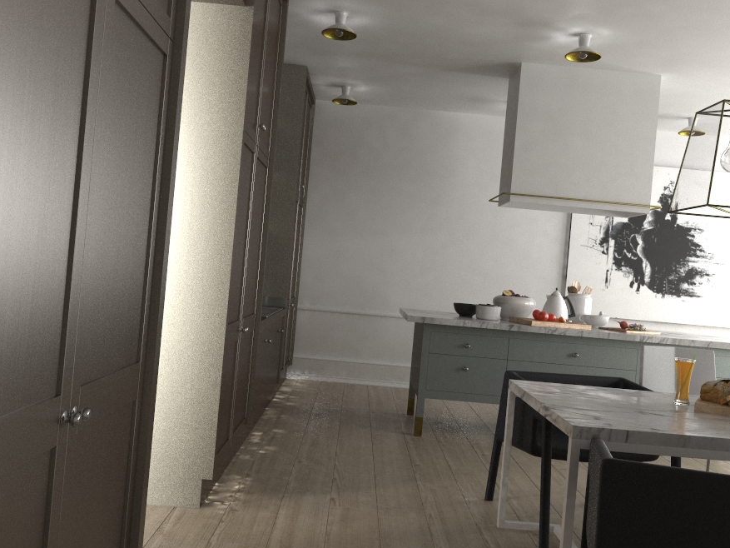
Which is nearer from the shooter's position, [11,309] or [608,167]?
[11,309]

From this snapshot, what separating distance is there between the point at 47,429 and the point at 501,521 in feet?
6.83

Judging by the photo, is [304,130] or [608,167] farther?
[304,130]

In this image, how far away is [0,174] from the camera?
3.44ft

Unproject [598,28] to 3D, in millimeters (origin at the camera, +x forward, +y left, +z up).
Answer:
(3969, -1265, 1325)

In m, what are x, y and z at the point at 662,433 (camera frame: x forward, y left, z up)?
(2.06, -0.83, -0.45)

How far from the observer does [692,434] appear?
2.08 metres

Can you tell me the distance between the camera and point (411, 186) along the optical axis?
628cm

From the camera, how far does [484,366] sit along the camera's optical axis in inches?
174

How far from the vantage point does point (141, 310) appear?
1797 millimetres

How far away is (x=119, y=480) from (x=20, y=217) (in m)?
0.85

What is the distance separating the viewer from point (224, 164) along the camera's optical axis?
112 inches

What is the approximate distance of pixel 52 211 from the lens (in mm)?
1236

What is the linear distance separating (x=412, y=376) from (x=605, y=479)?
10.8 feet

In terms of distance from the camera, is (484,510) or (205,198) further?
(484,510)

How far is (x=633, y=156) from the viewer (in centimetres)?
470

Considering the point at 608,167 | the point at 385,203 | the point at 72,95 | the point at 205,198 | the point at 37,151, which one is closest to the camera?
the point at 37,151

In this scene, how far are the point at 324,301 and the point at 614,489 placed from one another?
4.74 m

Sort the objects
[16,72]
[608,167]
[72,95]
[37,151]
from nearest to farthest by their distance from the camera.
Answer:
[16,72] < [37,151] < [72,95] < [608,167]

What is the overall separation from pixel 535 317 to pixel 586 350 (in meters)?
0.35

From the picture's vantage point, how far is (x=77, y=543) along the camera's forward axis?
4.93 ft

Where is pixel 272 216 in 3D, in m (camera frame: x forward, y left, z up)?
(5.22, 0.65, 0.41)

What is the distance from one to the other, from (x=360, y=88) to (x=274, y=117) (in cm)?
206
